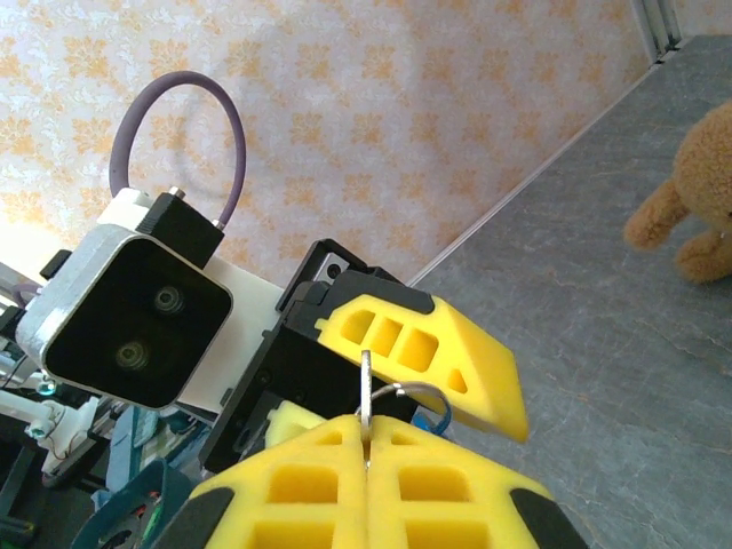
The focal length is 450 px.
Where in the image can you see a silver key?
(365, 383)

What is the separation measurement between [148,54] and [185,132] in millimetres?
102

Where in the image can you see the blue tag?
[427, 422]

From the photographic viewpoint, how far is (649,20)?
2.354ft

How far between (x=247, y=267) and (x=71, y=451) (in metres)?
0.886

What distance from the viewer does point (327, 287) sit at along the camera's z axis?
0.155 m

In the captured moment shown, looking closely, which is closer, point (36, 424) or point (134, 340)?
point (134, 340)

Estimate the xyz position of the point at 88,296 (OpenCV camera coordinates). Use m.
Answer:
(-0.071, 0.007, 0.112)

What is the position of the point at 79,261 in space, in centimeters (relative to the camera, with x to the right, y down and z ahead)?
(-8.0, -0.3, 12.2)

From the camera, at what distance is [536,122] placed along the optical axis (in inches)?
29.99

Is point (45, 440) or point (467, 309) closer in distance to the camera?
point (467, 309)

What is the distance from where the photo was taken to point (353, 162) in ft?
2.308

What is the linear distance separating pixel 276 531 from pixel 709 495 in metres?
0.419

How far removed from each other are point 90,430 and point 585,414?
1.224 metres

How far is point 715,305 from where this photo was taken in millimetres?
425

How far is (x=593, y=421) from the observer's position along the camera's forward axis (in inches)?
16.93

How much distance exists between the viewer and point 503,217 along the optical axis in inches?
27.54

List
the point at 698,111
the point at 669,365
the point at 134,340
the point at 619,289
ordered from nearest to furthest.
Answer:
the point at 134,340, the point at 669,365, the point at 619,289, the point at 698,111

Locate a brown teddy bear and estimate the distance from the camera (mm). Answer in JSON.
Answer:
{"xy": [692, 207], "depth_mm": 333}

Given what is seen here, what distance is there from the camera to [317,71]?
627 mm

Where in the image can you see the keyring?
(415, 389)
